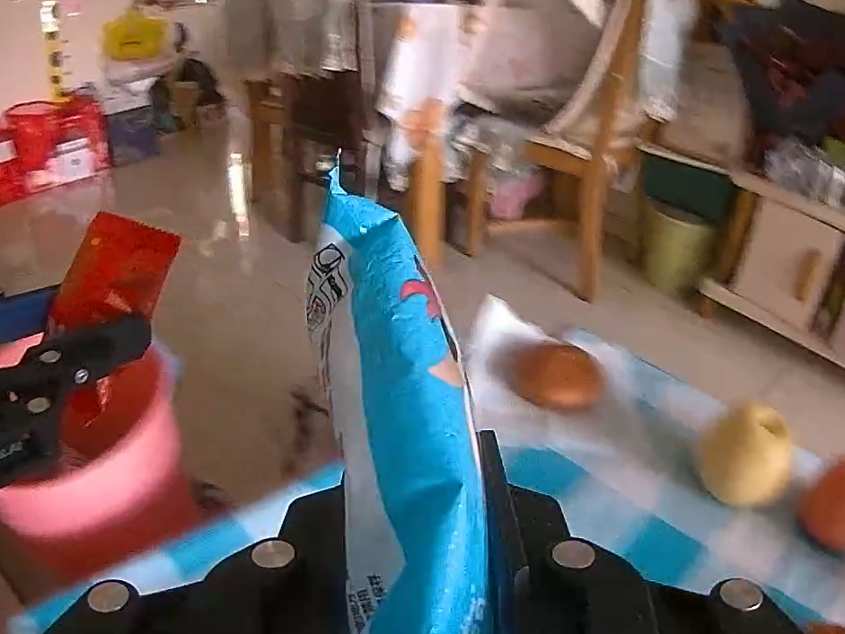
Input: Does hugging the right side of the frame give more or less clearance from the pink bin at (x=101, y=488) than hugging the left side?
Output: more
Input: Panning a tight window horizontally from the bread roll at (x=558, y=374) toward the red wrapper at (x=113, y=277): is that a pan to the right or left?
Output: left
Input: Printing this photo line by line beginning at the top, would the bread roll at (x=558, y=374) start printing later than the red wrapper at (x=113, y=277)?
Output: yes
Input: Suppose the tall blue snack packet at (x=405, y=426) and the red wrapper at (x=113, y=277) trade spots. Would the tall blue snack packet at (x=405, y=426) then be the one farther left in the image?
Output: yes
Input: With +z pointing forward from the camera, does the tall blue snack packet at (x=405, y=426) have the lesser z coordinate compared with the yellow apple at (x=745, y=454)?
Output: yes
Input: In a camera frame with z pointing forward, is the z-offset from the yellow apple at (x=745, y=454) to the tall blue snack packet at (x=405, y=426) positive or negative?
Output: negative
